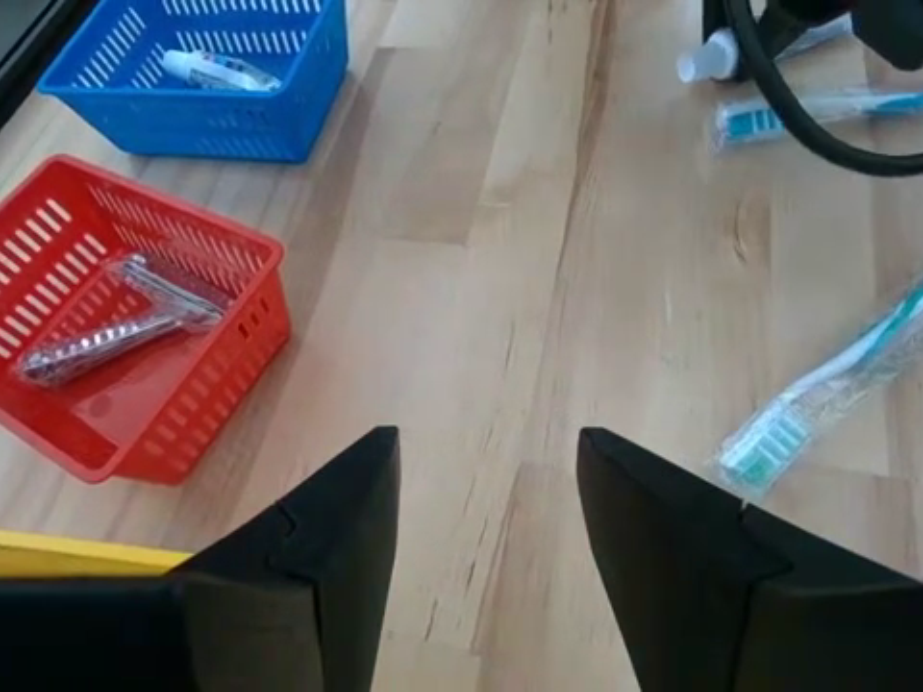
How far is it, along the gripper's heading, from the fingertips to the red basket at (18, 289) (centimetres)? Digits only. -> 19.8
Relative to where the hand is now, is the toothbrush at (770, 441) left or right? -> right
Do I correct left or right to get aligned with the red basket? -> left
How far does the hand have to reach forward to get level with the toothbrush at (770, 441) (centimetres)? Digits only. -> 10.7
